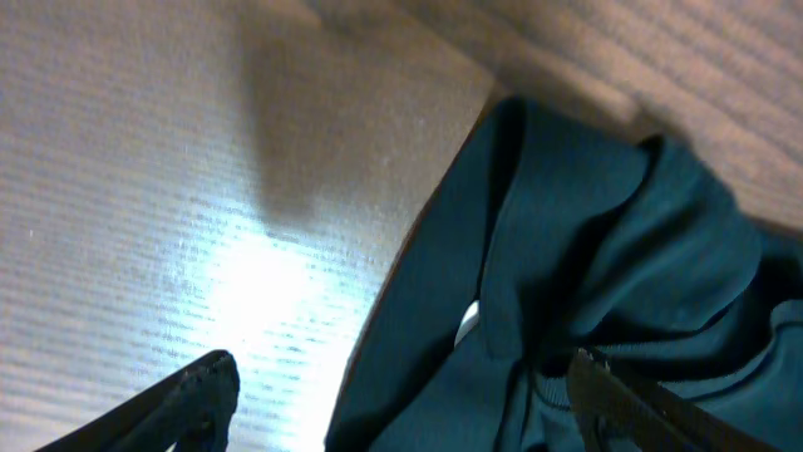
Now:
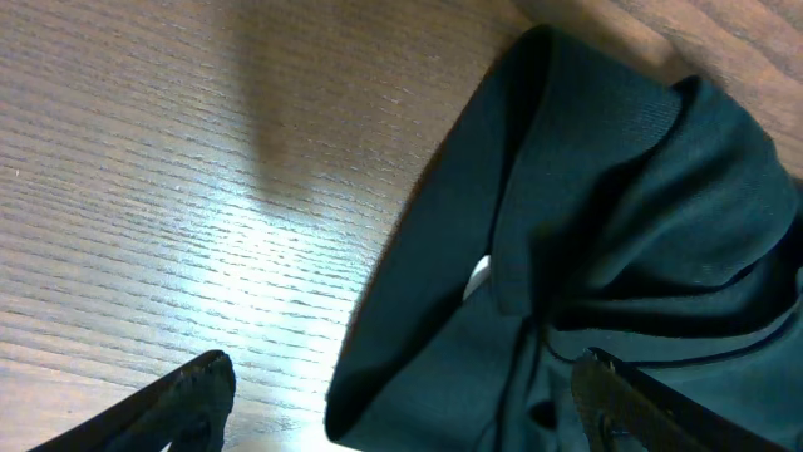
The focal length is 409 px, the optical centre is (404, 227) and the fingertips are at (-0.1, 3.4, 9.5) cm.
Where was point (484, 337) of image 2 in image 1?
[477, 381]
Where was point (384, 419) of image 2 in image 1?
out of view
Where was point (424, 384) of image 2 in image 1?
[420, 429]
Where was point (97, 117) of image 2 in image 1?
[107, 181]
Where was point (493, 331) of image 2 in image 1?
[484, 375]
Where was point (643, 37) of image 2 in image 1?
[610, 98]
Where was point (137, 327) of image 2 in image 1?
[138, 376]
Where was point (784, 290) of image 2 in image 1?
[757, 332]
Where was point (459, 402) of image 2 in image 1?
[456, 444]
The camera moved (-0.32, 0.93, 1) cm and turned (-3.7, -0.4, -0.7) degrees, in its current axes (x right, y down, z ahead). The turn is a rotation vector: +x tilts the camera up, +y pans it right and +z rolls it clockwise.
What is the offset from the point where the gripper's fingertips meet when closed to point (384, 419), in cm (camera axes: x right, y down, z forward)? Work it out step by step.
Match in image 1: out of view, so can't triangulate
Depth ≈ 18.8 cm
Right of the camera = (x - centre x) · depth / focal length = (384 - 404) · 18.8 / 409 = -0.9 cm
Down from the camera = (y - centre y) · depth / focal length = (419 - 227) · 18.8 / 409 = 8.8 cm
Offset = (right, down, depth) - fingertips = (-0.9, 8.8, 18.8) - (-0.1, 3.4, 9.5) = (-0.8, 5.4, 9.3) cm
Between the fingers? no
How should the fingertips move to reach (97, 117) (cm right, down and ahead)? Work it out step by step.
Match in image 1: (107, 181)
Lens distortion: small
Corrected for the turn = (107, 181) rotated by (3.7, 0.4, 0.7) degrees = (109, 151)
Shift in y = 151 - 117 = 34 px
Pixels from centre = 151 - 227 = -76 px
Depth = (focal length · move down - pixels from centre · move ahead) / shift = (409 · 0.93 - (-76) · 1) / 34 = (380.37 - (-76)) / 34 = 456.37 / 34 = 13.4 cm
Right of the camera ≈ -10.2 cm
Down from the camera ≈ -3.7 cm
Offset = (right, down, depth) - fingertips = (-10.2, -3.7, 13.4) - (-0.1, 3.4, 9.5) = (-10.1, -7.1, 3.9) cm
Between the fingers? no
